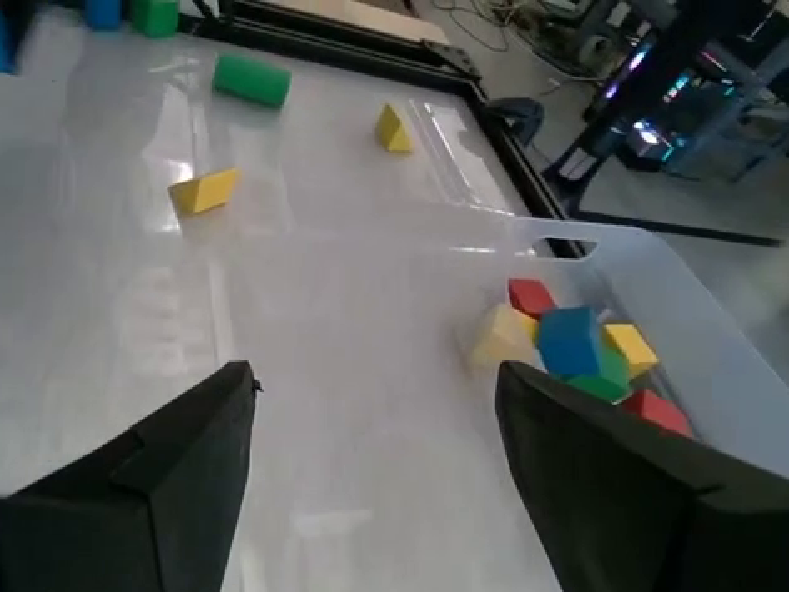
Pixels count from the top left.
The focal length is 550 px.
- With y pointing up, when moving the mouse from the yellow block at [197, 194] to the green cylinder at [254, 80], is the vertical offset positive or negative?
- Positive.
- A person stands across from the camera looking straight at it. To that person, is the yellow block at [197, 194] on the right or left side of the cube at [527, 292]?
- Right.
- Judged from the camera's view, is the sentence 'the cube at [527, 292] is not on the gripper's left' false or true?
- True.
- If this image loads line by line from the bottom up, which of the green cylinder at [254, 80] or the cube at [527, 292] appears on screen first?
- The cube.
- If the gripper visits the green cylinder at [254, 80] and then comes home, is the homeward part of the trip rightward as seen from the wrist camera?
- Yes.
